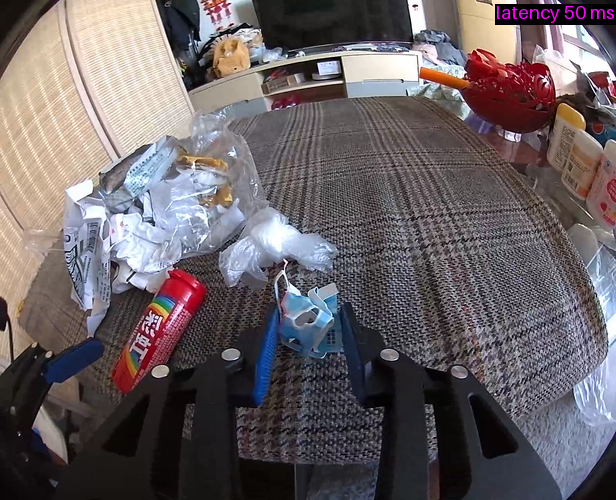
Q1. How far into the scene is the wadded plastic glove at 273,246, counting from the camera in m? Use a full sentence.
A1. Seen from the camera, the wadded plastic glove at 273,246 lies at a depth of 0.137 metres.

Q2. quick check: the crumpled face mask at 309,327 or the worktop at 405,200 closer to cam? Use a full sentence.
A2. Of the crumpled face mask at 309,327 and the worktop at 405,200, the lower depth value goes to the crumpled face mask.

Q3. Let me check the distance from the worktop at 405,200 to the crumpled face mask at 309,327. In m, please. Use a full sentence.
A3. The vector from the worktop at 405,200 to the crumpled face mask at 309,327 has a length of 0.133 metres.

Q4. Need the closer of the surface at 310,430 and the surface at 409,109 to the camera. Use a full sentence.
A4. For the surface at 310,430 versus the surface at 409,109, closer to the camera is the surface at 310,430.

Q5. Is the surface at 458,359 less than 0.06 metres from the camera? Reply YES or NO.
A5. NO.

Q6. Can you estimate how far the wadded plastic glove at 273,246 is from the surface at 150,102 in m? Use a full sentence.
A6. The direct distance between the surface at 150,102 and the wadded plastic glove at 273,246 works out to 1.023 metres.

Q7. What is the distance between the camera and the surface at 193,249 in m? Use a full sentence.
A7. The z-distance from the camera to the surface at 193,249 is 0.153 metres.

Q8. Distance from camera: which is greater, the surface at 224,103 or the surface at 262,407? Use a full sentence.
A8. Seen from the camera, of the surface at 224,103 and the surface at 262,407 the further one is the surface at 224,103.

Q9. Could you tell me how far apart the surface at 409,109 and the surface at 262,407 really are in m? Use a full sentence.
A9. The straight-line distance between the surface at 409,109 and the surface at 262,407 is 0.442 metres.

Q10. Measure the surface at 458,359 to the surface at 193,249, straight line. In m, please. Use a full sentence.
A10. The vector from the surface at 458,359 to the surface at 193,249 has a length of 0.178 metres.

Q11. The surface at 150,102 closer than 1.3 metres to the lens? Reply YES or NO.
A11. YES.

